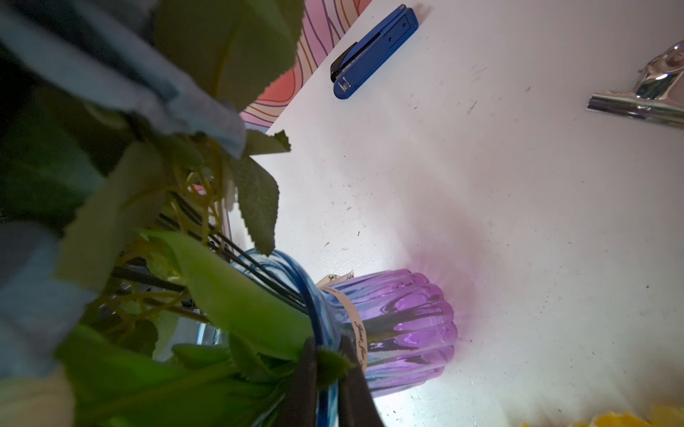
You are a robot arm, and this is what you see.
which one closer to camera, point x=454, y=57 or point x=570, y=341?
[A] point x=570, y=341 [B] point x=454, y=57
[A]
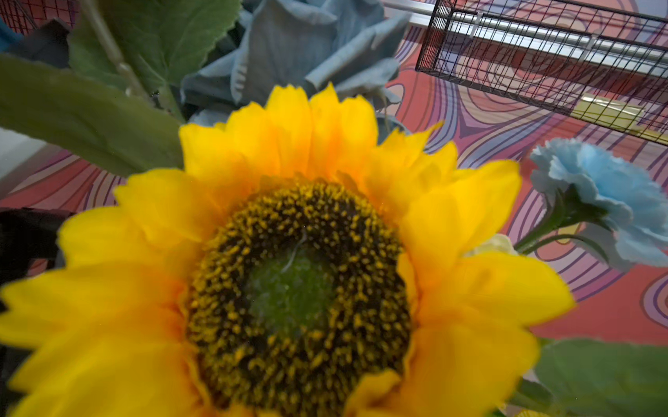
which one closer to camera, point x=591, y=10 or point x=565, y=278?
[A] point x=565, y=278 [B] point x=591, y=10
[B]
